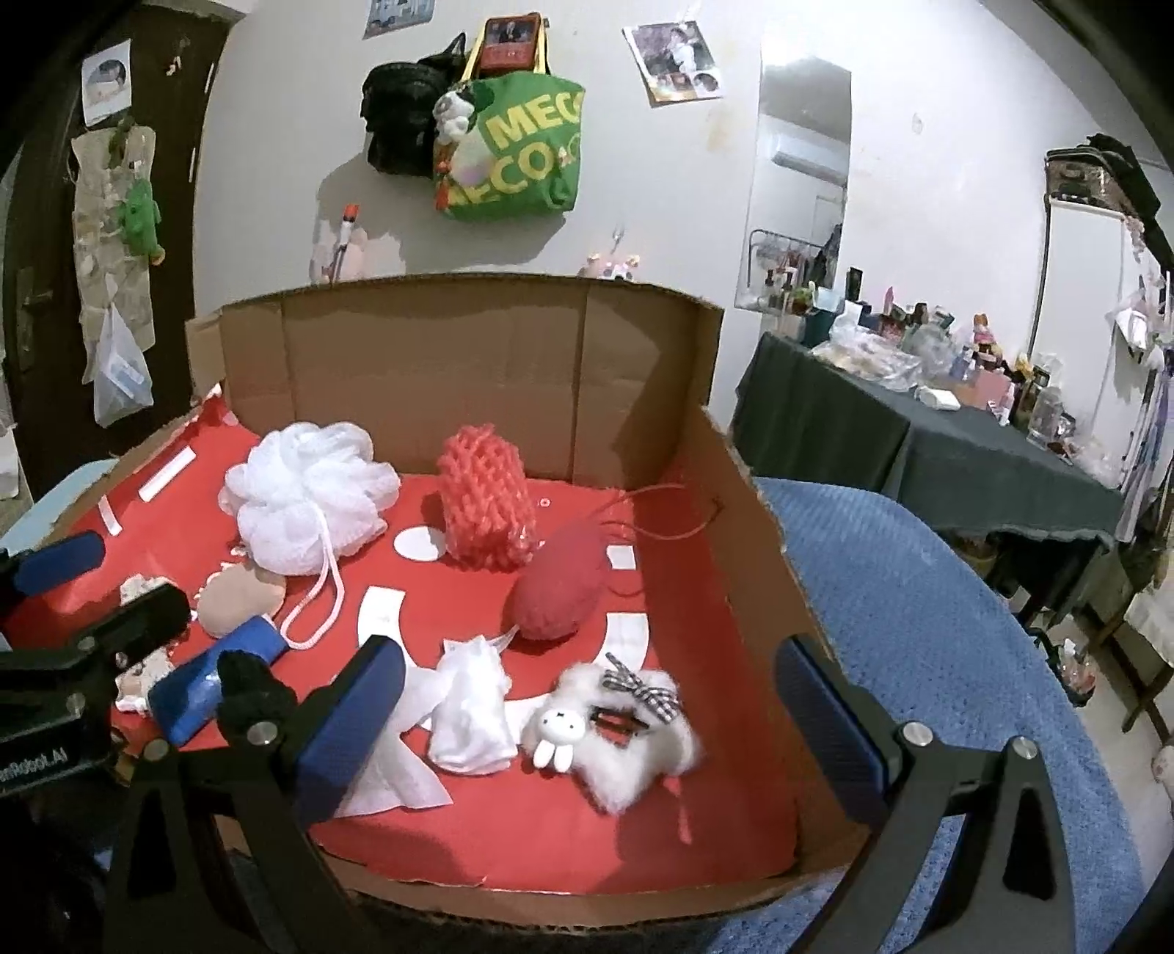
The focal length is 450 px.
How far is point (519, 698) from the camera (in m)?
0.164
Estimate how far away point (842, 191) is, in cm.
86.2
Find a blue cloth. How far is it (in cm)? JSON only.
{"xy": [915, 627], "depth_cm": 21.0}
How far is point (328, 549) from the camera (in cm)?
18.5
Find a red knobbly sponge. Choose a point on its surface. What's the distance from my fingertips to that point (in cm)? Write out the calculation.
Where the fingertips would meet: pixel (592, 633), depth ≈ 12.9 cm
Red knobbly sponge: pixel (486, 505), depth ≈ 20.9 cm
Forward = object depth - fingertip depth = 20.9 - 12.9 = 8.0 cm
Right of the fingertips ≈ -4.9 cm
Down from the fingertips ≈ -3.8 cm
Straight-line distance = sqrt(forward^2 + right^2 + down^2) = sqrt(8.0^2 + (-4.9)^2 + (-3.8)^2) = 10.1 cm
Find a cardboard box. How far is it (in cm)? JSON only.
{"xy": [596, 376], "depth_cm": 26.6}
